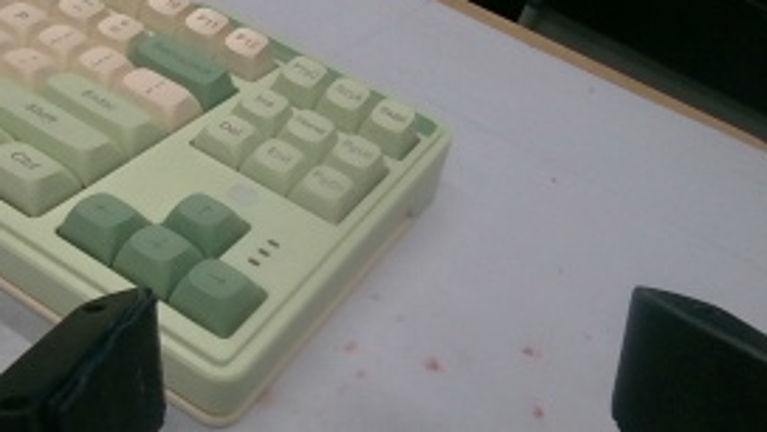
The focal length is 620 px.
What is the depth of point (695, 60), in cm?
144.5
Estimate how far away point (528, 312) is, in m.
0.230
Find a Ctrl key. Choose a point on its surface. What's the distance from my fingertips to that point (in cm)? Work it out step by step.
Where the fingertips would meet: pixel (388, 340), depth ~ 11.2 cm
Ctrl key: pixel (23, 176), depth ~ 16.6 cm
Forward = object depth - fingertip depth = 16.6 - 11.2 = 5.4 cm
Right of the fingertips ~ -9.5 cm
Down from the fingertips ~ -4.1 cm
Distance = sqrt(forward**2 + right**2 + down**2) = sqrt(5.4**2 + (-9.5)**2 + (-4.1)**2) = 11.7 cm
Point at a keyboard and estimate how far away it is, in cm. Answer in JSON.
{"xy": [97, 131], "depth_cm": 18.6}
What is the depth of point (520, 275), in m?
0.244
